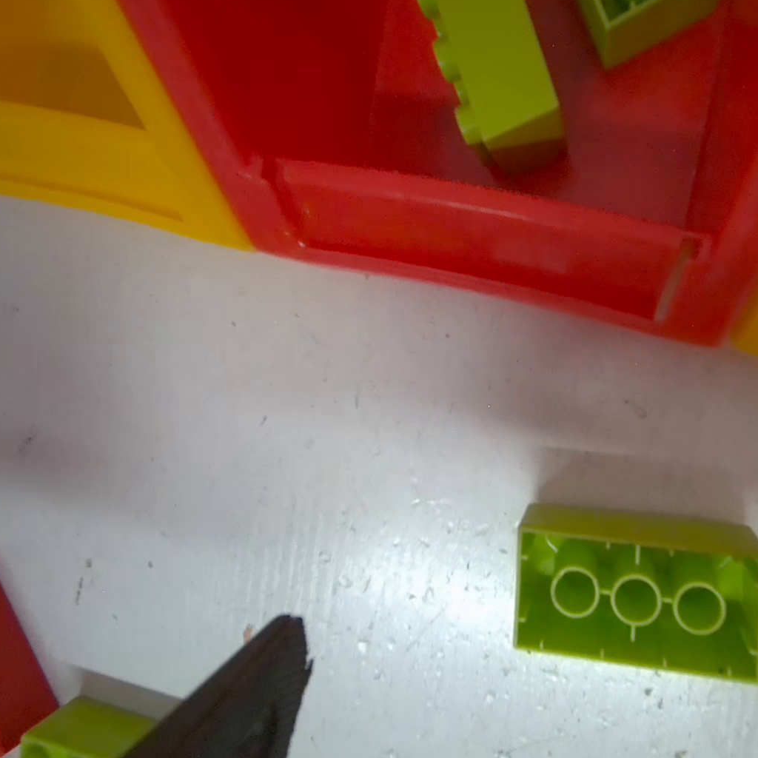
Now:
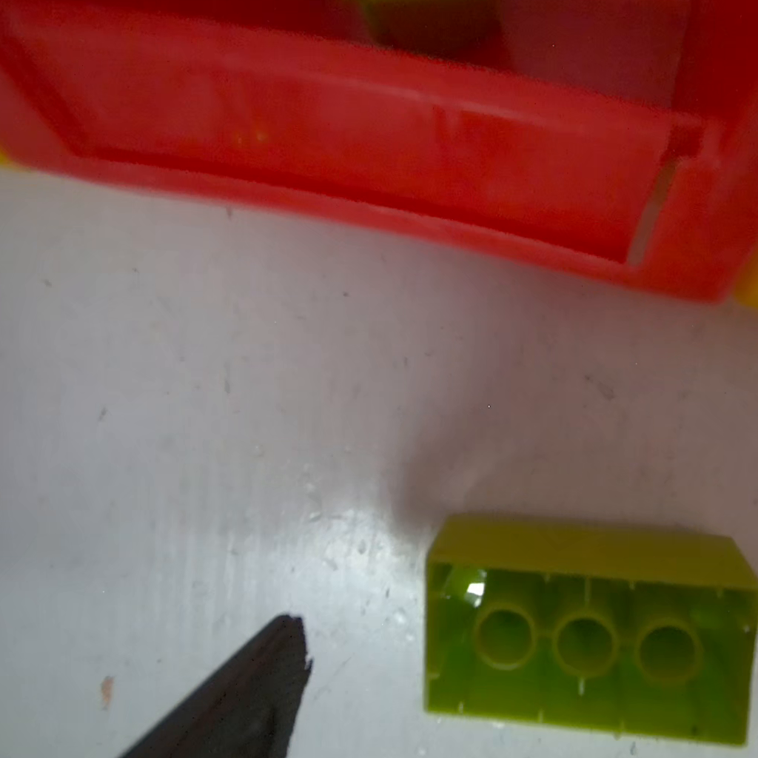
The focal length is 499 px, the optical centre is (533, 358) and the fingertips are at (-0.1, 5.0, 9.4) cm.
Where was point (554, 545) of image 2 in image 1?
[611, 522]
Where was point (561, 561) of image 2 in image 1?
[618, 533]
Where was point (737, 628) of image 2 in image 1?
[753, 589]
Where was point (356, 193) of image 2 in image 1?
[470, 271]
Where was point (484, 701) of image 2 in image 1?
[558, 641]
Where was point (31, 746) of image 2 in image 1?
[186, 680]
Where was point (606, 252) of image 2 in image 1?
[639, 312]
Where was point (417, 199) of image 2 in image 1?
[512, 276]
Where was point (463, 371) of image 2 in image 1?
[532, 394]
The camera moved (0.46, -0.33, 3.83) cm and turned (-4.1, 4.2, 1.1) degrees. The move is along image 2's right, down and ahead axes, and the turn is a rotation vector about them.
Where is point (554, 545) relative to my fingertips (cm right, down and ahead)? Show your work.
Match in image 1: (611, 522)
Lens distortion: small
Corrected for the turn = (611, 522) rotated by (4.1, -4.2, -1.1) degrees = (575, 481)
Shift in y = 481 - 545 = -64 px
Pixels from centre = 481 - 358 = 123 px
Depth = (focal length * move down - pixels from centre * move ahead) / shift = (499 * (-0.33) - 123 * 3.83) / (-64) = (-164.67 - 471.09) / (-64) = -635.76 / (-64) = 9.9 cm
Right of the camera ≈ 0.4 cm
Down from the camera ≈ 3.5 cm
From the fingertips = (right, down, depth) - fingertips = (0.4, 3.5, 9.9) - (-0.1, 5.0, 9.4) = (0.5, -1.5, 0.5) cm
Between the fingers? maybe
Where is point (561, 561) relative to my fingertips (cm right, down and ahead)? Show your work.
Match in image 1: (618, 533)
Lens distortion: small
Corrected for the turn = (618, 533) rotated by (4.1, -4.2, -1.1) degrees = (582, 491)
Shift in y = 491 - 561 = -70 px
Pixels from centre = 491 - 358 = 133 px
Depth = (focal length * move down - pixels from centre * move ahead) / shift = (499 * (-0.33) - 133 * 3.83) / (-70) = (-164.67 - 509.39) / (-70) = -674.06 / (-70) = 9.6 cm
Right of the camera ≈ 0.6 cm
Down from the camera ≈ 3.7 cm
From the fingertips = (right, down, depth) - fingertips = (0.6, 3.7, 9.6) - (-0.1, 5.0, 9.4) = (0.7, -1.3, 0.2) cm
Between the fingers? maybe
